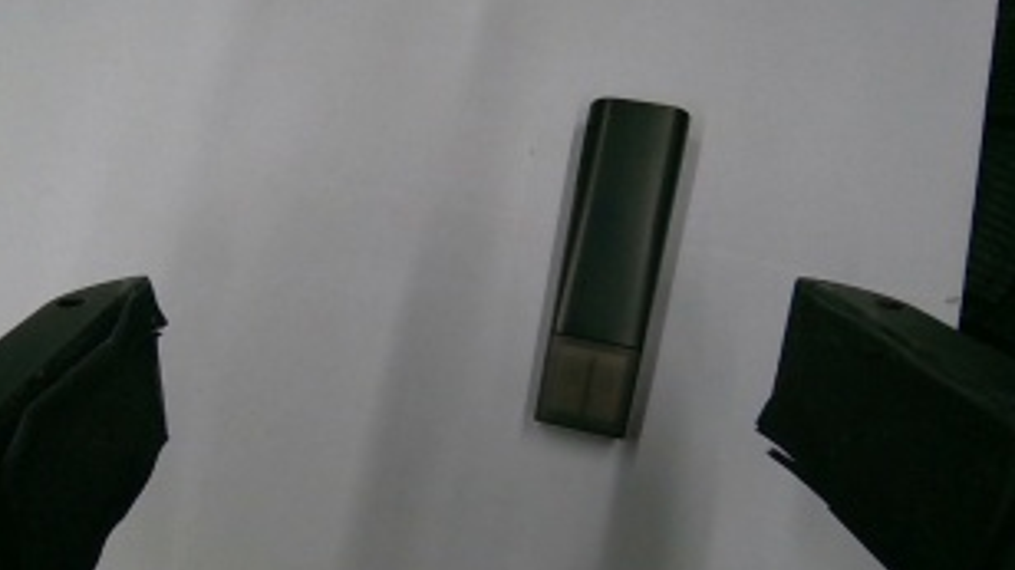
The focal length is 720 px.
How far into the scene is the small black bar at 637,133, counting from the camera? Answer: About 131 millimetres.
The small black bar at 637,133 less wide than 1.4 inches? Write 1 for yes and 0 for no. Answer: 1
